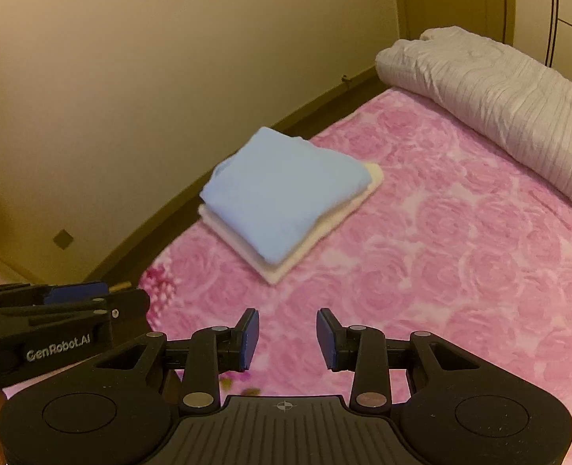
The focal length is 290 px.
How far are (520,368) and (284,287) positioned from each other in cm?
43.8

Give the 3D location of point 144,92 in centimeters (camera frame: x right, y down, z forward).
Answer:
(-58.6, -58.9, 102.6)

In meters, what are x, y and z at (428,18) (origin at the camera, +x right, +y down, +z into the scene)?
(0.957, -1.455, 1.421)

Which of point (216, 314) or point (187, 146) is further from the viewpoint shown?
point (187, 146)

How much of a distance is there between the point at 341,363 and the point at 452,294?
433 mm

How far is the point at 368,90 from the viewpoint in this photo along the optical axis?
5.623 ft

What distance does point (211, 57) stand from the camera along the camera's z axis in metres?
1.12

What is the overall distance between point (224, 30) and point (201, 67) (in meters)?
0.20

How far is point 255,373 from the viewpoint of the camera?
16.39 inches

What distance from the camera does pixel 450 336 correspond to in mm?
393

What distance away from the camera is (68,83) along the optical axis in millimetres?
787

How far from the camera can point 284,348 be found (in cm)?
43.5

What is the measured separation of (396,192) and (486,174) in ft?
0.80

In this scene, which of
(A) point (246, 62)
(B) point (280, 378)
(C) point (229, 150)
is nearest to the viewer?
(B) point (280, 378)

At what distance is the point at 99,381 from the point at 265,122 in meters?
1.60

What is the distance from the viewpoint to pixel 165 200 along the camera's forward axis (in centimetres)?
139.9

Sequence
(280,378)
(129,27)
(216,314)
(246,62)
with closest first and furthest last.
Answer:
(280,378), (216,314), (129,27), (246,62)

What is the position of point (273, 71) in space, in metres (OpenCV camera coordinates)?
(-0.062, -0.825, 1.350)

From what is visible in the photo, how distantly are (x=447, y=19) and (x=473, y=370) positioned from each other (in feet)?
7.05

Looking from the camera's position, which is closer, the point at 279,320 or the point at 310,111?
the point at 279,320

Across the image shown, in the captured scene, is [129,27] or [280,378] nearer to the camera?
[280,378]

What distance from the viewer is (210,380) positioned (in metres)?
0.06

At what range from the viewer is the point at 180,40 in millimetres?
985
